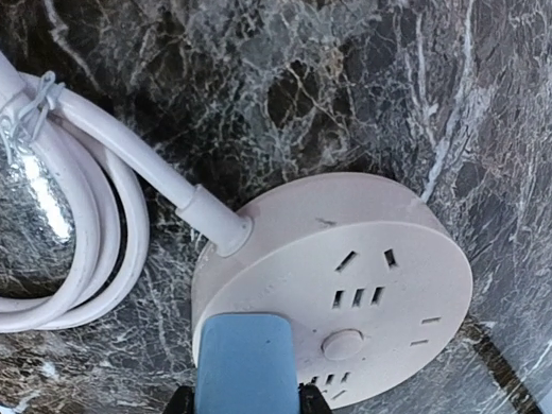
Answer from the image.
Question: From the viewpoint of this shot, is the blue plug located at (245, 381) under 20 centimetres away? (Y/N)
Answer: Y

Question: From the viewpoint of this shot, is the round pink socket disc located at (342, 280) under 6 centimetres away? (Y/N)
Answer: N

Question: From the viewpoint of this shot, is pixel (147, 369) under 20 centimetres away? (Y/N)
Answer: Y

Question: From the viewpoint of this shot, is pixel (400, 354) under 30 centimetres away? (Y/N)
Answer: Y

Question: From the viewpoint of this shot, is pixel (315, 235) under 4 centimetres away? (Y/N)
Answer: N

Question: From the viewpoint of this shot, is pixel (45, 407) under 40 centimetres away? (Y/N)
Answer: Y

